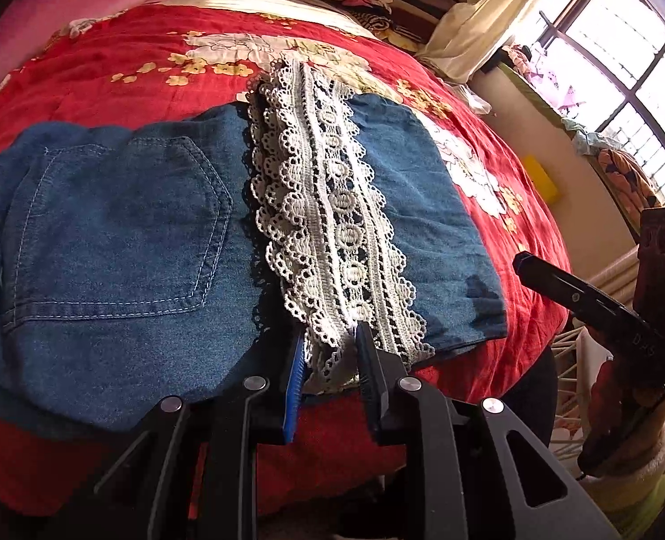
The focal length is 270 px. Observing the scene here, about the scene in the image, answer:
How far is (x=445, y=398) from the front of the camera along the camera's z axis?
7.1cm

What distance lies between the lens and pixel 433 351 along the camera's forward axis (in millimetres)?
130

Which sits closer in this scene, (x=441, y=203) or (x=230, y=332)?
(x=230, y=332)

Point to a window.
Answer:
[618, 61]

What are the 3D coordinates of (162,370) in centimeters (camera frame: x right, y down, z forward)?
(-6.4, 3.8, 8.4)

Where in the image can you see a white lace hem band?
(330, 213)

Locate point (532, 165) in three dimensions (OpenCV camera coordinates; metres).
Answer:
(1.069, -0.552, 1.098)

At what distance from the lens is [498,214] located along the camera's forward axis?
0.891 feet

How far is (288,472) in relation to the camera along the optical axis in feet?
0.358

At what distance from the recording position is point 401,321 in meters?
0.132

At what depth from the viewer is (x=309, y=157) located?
0.134m

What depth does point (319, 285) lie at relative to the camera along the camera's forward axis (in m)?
0.118

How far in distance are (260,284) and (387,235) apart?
0.073m

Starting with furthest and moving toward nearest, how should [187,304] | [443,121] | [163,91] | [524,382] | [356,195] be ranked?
[443,121], [524,382], [163,91], [356,195], [187,304]

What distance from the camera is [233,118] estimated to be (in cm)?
13.4

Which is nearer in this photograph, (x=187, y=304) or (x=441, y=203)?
(x=187, y=304)

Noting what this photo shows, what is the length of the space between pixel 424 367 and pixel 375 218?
0.293ft

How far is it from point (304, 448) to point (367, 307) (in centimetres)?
7.8

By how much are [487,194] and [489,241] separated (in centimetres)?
9.9
